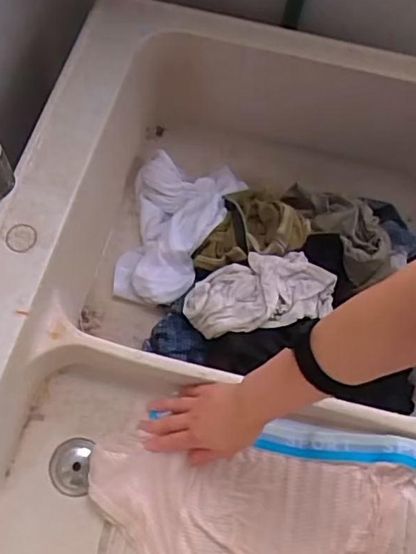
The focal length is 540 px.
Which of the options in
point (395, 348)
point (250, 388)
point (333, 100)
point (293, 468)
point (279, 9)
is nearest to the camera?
point (395, 348)

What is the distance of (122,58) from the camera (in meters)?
0.72

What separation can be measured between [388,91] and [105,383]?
538 millimetres

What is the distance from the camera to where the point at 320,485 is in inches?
22.82

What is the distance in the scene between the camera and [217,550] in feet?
1.84

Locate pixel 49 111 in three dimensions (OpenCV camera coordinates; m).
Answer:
(-0.201, -0.210, 0.671)

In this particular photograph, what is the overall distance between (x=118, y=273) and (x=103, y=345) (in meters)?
0.17

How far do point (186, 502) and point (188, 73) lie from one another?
1.915 feet

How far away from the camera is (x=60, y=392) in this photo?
645 millimetres

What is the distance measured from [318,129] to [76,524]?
2.067 feet

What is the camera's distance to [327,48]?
72.7 centimetres

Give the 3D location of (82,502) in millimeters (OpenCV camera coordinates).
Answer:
(-144, 256, 603)

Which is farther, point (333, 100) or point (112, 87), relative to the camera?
point (333, 100)

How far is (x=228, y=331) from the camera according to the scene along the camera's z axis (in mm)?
698

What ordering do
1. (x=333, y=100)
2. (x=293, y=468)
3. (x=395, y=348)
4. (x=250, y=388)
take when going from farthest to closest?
(x=333, y=100), (x=293, y=468), (x=250, y=388), (x=395, y=348)

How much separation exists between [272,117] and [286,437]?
478 mm

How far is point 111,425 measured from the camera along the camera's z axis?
2.091ft

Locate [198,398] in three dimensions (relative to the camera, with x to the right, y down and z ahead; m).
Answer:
(-0.012, 0.138, 0.611)

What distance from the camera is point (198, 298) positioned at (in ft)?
2.28

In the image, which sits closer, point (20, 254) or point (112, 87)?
point (20, 254)

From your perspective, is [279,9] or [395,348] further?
[279,9]

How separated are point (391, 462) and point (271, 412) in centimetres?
15.6

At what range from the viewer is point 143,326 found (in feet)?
2.50
